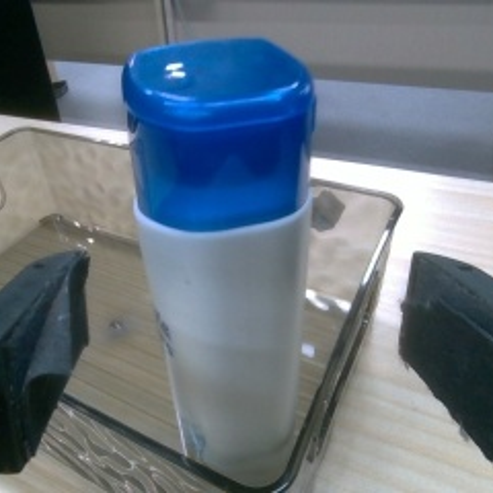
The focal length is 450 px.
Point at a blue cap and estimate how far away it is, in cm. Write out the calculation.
Position in the image: (220, 97)
Endpoints: (132, 145), (313, 121)
Size in pixels = √((313 - 132)² + (145 - 121)²) = 183 px
Actual size ≈ 3.0 cm
Distance = focal length × actual size / size in pixels = 450 × 3.0 / 183 = 7.4 cm
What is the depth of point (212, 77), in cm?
7.4
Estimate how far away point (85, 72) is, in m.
2.854
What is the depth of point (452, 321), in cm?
8.2
